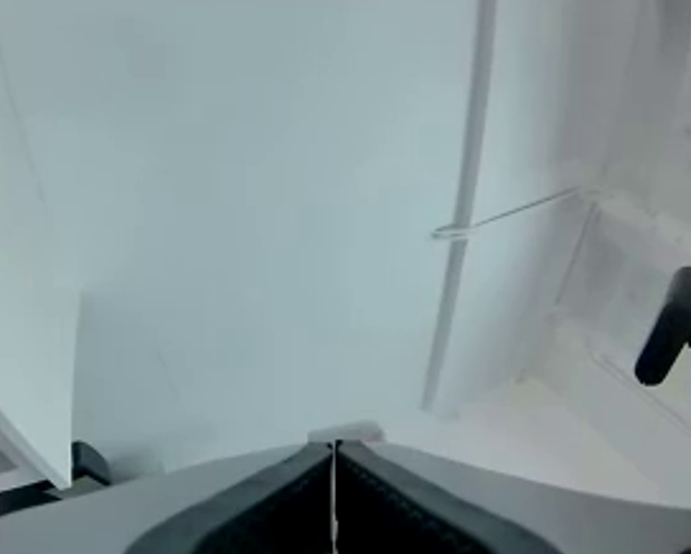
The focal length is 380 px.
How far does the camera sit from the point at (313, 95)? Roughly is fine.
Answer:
41 in
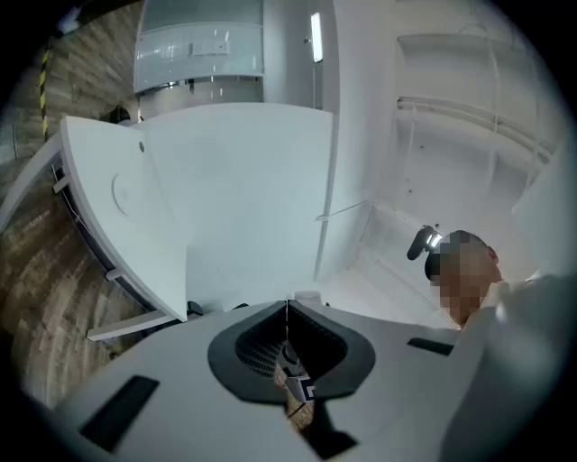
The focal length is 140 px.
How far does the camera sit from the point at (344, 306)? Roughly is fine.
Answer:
80 in
